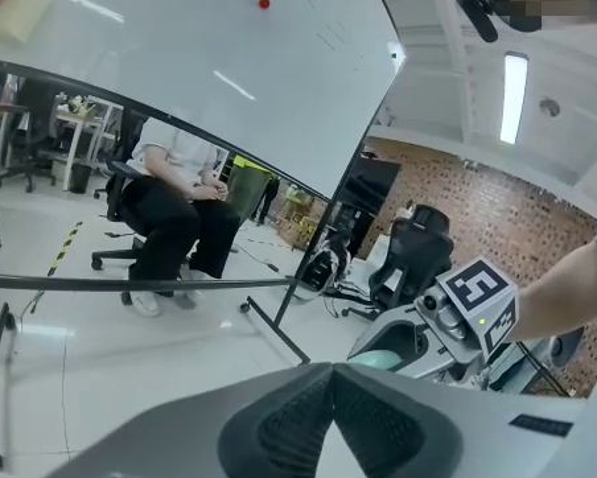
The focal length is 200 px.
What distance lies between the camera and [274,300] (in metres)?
1.740

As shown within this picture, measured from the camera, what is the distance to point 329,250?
91.27 inches

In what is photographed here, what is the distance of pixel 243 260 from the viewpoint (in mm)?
2219

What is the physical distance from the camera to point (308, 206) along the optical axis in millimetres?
4889

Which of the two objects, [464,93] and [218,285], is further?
[464,93]

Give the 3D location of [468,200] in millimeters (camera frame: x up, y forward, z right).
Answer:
(736, 2587, 2776)

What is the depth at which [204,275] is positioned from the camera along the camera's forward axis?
48.32 inches

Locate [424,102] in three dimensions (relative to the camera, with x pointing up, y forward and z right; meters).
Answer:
(2.582, 2.830, 2.148)

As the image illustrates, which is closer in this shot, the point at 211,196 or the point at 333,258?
the point at 211,196

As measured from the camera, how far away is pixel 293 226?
4064 millimetres

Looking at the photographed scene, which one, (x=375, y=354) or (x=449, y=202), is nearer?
(x=375, y=354)

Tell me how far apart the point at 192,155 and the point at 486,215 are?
3.792 m

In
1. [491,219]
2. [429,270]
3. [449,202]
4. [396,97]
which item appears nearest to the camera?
[429,270]

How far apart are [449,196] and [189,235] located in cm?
369.2

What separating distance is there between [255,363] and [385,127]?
481.9 centimetres

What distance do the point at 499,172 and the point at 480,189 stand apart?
0.492 meters

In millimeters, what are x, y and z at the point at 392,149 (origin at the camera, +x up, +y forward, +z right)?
(1908, 3697, 1883)

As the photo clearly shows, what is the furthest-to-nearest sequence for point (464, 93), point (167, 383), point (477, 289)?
point (464, 93) → point (167, 383) → point (477, 289)

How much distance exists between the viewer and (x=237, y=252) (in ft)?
7.704

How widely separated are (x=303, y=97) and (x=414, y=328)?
796 millimetres

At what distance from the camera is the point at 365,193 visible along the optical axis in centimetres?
295.5

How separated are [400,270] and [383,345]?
1520 mm

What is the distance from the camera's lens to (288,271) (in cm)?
251.7
